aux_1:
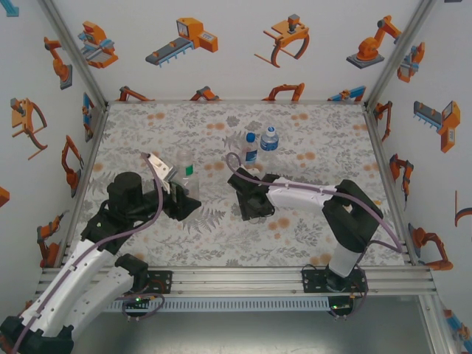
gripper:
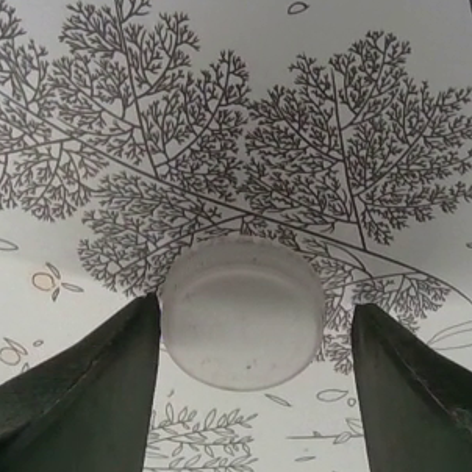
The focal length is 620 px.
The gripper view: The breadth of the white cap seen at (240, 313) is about 38 millimetres.
